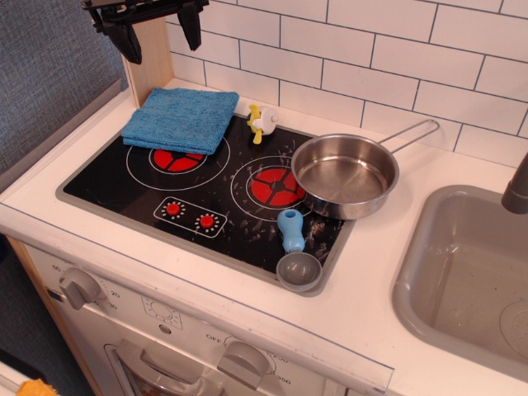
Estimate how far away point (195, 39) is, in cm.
45.2
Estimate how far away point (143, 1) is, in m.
0.41
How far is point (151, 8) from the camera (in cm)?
42.9
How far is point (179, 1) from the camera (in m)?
0.43
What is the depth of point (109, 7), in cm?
41.3
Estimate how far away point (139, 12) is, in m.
0.43
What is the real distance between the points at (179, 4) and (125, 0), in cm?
4.4
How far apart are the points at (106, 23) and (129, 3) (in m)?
0.03
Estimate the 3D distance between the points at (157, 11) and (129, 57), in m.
0.05
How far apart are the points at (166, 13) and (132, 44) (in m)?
0.04
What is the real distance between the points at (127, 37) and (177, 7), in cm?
5.1
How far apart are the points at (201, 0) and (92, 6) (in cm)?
9.0
